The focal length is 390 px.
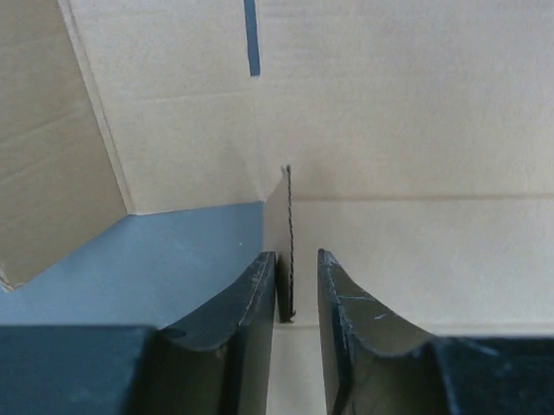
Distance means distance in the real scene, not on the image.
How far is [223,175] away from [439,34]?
109mm

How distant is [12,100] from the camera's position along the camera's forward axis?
0.447 ft

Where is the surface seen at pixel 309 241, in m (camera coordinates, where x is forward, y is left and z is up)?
(0.178, -0.015, -0.016)

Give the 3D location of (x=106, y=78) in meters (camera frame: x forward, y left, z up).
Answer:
(0.156, 0.067, 0.051)

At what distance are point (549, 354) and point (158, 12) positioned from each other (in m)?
0.156

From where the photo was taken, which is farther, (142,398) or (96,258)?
(96,258)

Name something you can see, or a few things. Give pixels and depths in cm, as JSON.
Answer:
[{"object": "box", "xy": [417, 121], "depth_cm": 17.3}]

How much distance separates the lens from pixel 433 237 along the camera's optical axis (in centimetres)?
17.6

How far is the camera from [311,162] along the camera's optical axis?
0.176 metres

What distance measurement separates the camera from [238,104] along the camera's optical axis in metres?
0.163

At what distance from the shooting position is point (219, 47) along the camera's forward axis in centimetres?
15.1

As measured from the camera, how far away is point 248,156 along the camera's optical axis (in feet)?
0.574

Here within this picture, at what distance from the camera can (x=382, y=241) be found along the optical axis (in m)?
0.176

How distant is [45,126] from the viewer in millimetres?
147

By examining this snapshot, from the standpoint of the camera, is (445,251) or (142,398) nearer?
(142,398)

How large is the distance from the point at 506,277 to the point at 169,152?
0.162 m

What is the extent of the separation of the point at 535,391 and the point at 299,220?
15.1 centimetres

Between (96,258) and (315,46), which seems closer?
(315,46)
